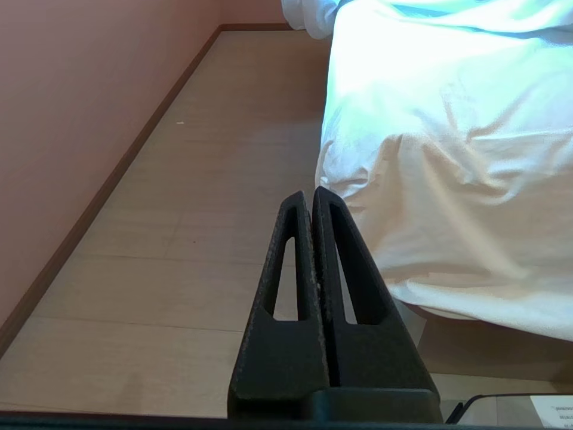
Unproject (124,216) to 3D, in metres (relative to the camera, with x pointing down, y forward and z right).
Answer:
(0.004, 1.085, -0.456)

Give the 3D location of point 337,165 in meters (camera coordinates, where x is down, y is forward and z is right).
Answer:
(-0.058, 0.457, 0.060)

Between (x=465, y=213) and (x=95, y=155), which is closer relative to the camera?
(x=465, y=213)

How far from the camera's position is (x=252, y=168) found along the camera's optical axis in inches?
48.58

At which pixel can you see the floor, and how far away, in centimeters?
[179, 227], 105.7 centimeters

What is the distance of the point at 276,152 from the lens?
1297mm

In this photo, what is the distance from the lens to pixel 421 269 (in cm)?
48.7

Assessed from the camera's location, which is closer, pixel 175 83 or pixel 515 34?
pixel 515 34

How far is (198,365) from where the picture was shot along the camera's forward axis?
781 millimetres

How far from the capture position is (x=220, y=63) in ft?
5.840

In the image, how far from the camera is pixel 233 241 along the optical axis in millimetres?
1020

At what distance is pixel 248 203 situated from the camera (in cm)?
112.3

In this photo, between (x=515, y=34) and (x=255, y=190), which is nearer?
(x=515, y=34)

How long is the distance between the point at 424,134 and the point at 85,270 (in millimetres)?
867

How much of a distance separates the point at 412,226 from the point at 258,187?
0.758 metres

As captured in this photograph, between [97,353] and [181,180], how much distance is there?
1.837 feet

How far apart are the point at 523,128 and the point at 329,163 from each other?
0.206 meters

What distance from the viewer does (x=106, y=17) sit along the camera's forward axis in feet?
3.630
